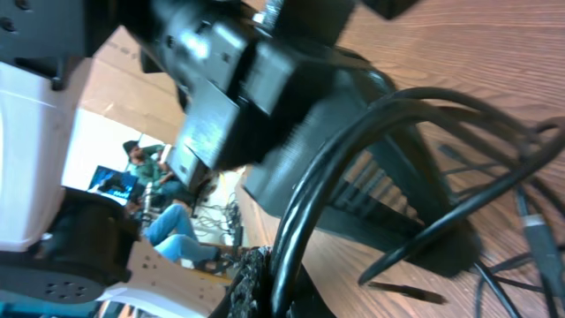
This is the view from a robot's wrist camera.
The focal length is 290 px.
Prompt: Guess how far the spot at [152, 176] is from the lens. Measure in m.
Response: Depth: 3.307 m.

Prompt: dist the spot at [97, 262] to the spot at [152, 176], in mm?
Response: Looks like 3309 mm.

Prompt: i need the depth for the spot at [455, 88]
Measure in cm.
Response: About 42.4 cm.

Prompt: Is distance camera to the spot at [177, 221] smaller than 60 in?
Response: No

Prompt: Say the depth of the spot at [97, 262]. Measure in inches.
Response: Its depth is about 10.6 in.

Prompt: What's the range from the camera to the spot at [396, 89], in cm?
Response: Maybe 12.1 cm.

